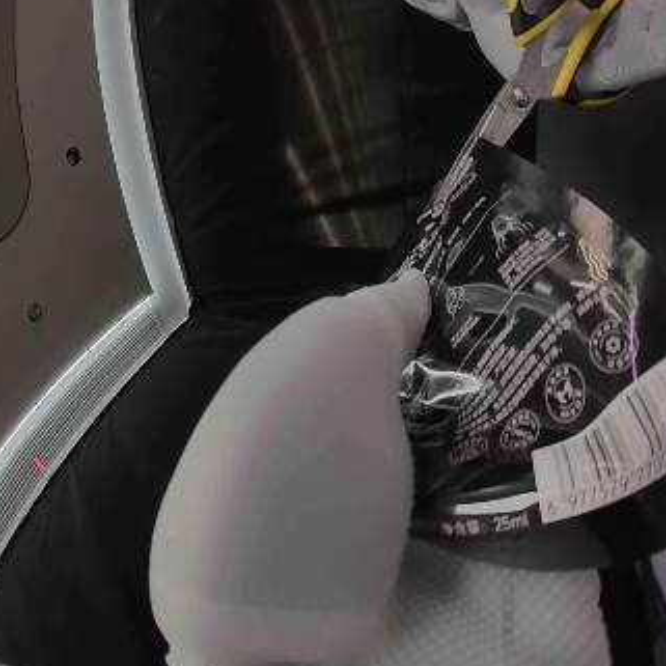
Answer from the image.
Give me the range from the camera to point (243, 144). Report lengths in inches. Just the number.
42.5

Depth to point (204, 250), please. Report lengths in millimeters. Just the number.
1374

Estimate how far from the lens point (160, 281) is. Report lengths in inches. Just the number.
51.8

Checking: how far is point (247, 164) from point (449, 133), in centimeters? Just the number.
82.0

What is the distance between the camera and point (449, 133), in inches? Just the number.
34.0

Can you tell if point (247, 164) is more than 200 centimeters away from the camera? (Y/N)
N

